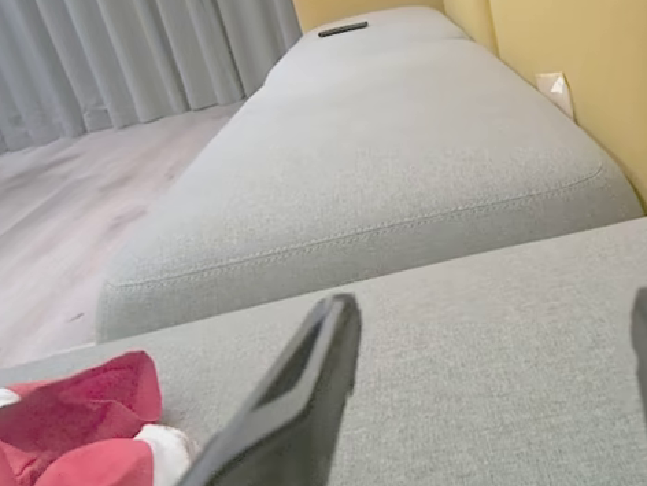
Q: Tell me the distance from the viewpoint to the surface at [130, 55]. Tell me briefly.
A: The surface at [130, 55] sits 392.4 centimetres from the camera.
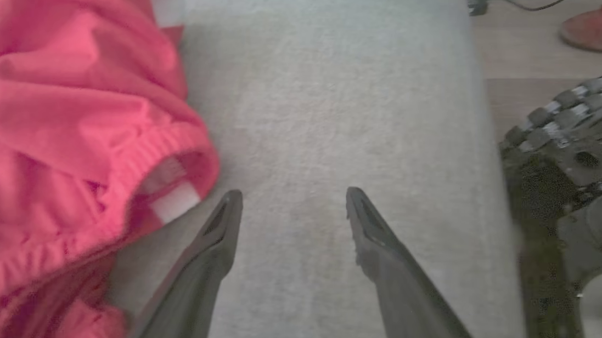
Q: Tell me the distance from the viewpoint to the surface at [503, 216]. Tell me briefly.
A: The surface at [503, 216] sits 13.3 centimetres from the camera.
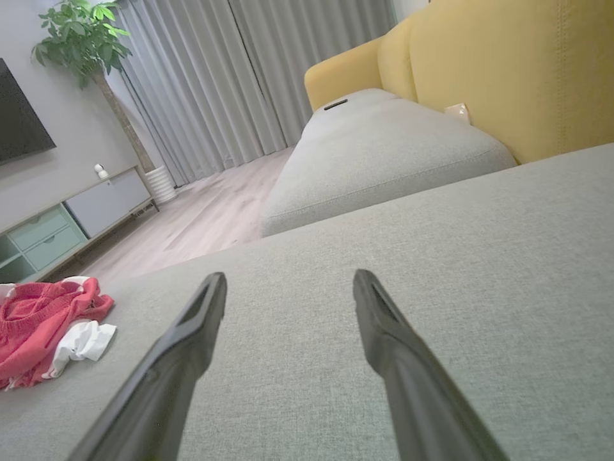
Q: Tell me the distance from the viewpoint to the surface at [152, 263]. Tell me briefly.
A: The surface at [152, 263] sits 181.5 centimetres from the camera.
